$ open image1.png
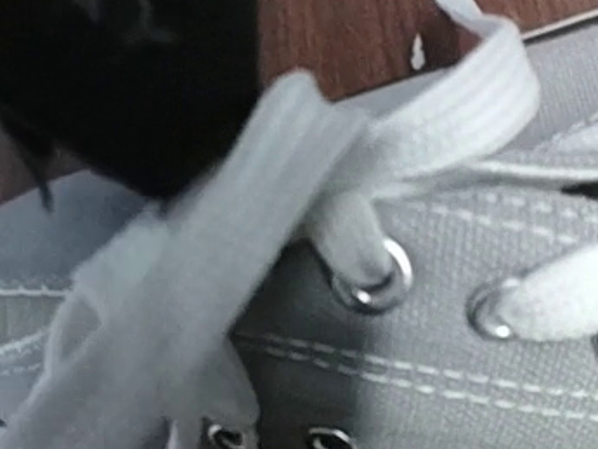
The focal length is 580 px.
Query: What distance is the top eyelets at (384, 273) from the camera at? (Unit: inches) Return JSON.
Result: {"estimate_in": 2.6}
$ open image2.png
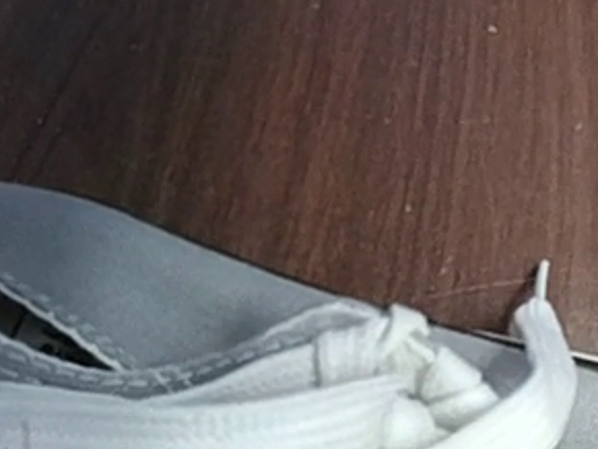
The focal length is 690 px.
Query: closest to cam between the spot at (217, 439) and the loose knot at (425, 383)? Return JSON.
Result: {"estimate": "spot at (217, 439)"}
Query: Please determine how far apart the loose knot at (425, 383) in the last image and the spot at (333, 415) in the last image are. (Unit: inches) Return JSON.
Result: {"estimate_in": 0.8}
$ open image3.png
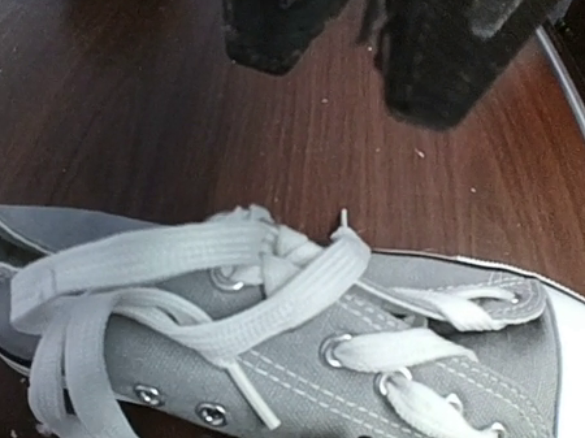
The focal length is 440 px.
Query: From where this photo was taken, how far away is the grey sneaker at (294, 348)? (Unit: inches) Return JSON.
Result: {"estimate_in": 3.9}
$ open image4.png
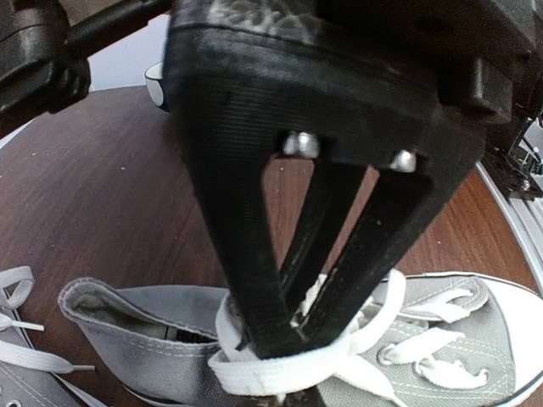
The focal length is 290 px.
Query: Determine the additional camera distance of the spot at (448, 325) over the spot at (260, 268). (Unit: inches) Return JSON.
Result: {"estimate_in": 2.1}
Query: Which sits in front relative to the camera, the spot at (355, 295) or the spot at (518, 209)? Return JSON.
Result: {"estimate": "spot at (355, 295)"}
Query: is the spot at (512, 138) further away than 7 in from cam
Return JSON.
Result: {"estimate": true}
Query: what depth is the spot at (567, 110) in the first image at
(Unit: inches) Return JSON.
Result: {"estimate_in": 3.3}
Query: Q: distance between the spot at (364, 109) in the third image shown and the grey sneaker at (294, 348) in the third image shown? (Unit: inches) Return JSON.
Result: {"estimate_in": 6.3}
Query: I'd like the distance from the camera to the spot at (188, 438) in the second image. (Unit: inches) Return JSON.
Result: {"estimate_in": 2.9}
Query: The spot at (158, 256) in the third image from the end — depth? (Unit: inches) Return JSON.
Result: {"estimate_in": 5.2}
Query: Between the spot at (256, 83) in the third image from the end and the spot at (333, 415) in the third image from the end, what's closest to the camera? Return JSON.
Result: {"estimate": "spot at (333, 415) in the third image from the end"}
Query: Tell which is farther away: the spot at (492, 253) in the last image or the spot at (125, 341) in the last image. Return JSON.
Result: {"estimate": "spot at (492, 253) in the last image"}
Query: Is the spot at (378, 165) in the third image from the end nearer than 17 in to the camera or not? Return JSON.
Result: {"estimate": true}
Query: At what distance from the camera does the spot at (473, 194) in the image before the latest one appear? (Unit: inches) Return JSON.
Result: {"estimate_in": 7.9}
